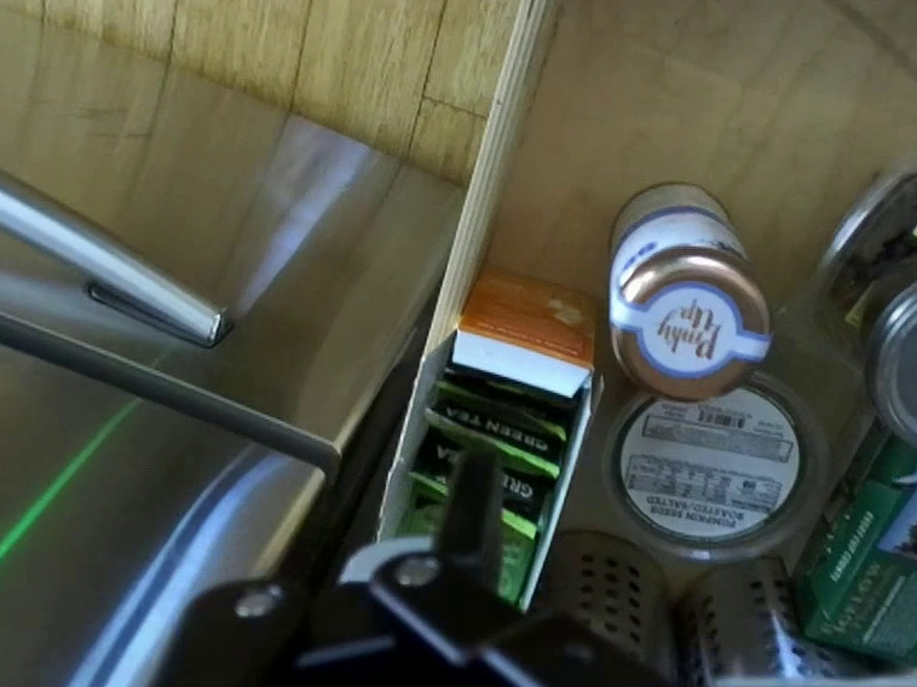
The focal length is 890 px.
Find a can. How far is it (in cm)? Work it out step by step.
Location: (688, 304)
Edges: (610, 323), (750, 264)
Size in pixels = √((750 − 610)² + (323 − 264)²) = 152 px
Physical size ≈ 6.1 cm
Distance = focal length × physical size / size in pixels = 890 × 6.1 / 152 = 35.7 cm
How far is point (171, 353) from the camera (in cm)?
47.4
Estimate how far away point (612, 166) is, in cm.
47.3
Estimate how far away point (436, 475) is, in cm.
41.5
